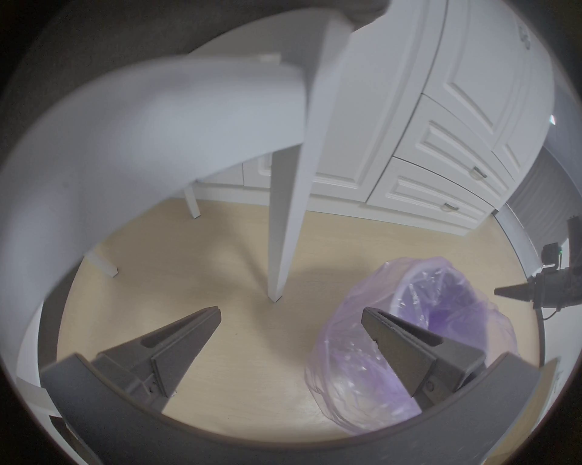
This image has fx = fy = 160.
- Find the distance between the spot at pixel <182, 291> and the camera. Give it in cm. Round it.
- 33 centimetres
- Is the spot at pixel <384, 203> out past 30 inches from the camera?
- Nope
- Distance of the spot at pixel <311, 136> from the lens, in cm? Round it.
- 8 centimetres
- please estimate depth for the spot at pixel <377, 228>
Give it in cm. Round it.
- 56 centimetres
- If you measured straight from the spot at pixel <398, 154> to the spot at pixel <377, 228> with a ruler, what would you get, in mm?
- 286 millimetres
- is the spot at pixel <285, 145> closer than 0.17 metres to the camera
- Yep
